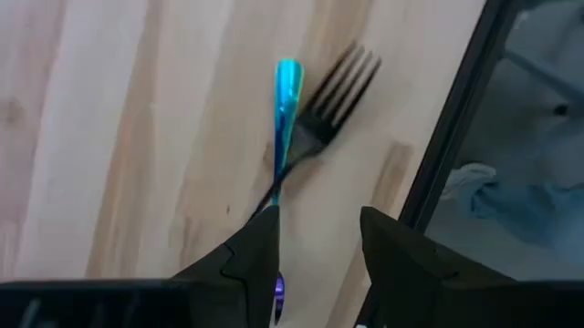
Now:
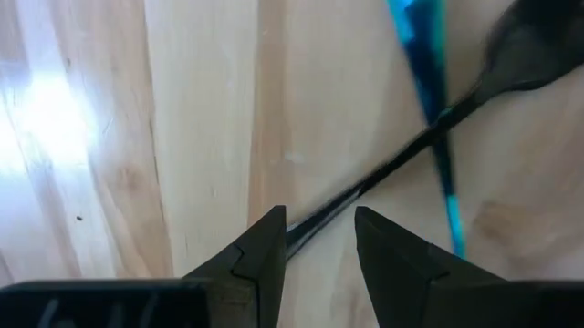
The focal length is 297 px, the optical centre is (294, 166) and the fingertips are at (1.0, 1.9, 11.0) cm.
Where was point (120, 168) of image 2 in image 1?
[5, 102]
